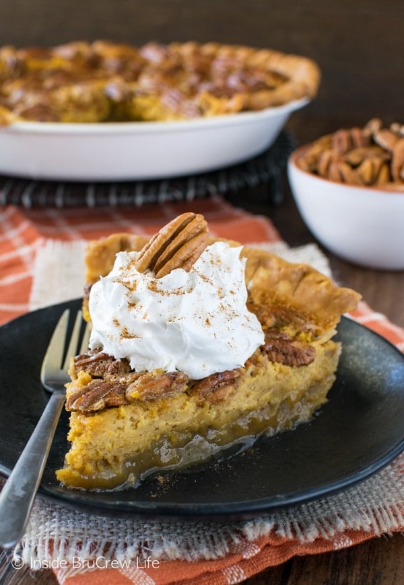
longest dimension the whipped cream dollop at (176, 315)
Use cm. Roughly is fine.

About 6 centimeters

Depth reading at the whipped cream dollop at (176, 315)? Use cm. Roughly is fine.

About 37 centimeters

